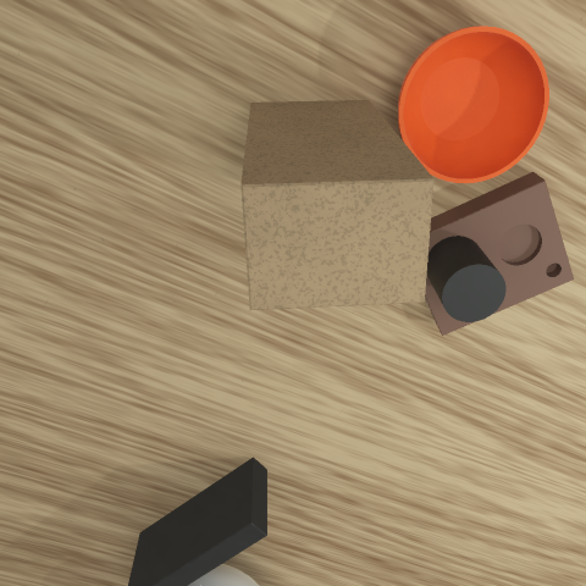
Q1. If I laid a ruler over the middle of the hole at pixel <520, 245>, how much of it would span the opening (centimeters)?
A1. about 3 centimetres

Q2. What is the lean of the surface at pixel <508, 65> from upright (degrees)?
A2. about 42 deg

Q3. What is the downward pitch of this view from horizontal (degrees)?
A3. about 63 deg

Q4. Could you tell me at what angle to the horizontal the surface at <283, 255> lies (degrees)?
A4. about 0 deg

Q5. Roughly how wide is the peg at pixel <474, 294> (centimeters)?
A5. about 4 centimetres

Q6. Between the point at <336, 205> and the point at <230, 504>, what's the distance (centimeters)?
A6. about 31 centimetres

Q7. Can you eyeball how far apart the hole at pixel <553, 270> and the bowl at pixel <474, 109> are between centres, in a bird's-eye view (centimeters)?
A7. about 13 centimetres

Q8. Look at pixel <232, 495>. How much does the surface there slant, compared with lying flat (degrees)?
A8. about 90 deg

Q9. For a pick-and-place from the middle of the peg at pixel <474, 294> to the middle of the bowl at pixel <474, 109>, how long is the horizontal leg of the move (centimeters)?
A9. about 10 centimetres

